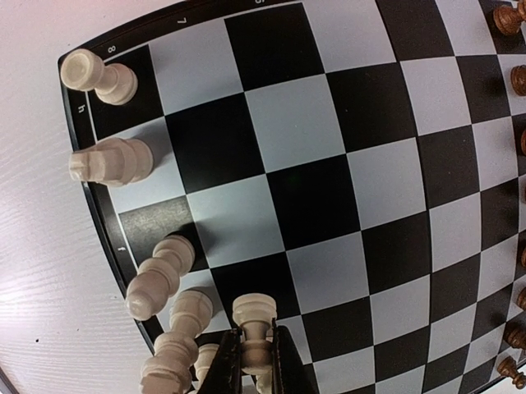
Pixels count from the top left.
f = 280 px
Euclidean distance, fingertips → the board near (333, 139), in mm? Number only.
=> 80
How far left or right should I steer the arm to line up with the cream-white pawn near (85, 73), in mm? Number only. Positive means left.
=> 52
find the forward offset of the cream-white pawn near (85, 73) from the fingertips along the approach axis
Answer in mm. Number only.
=> 19
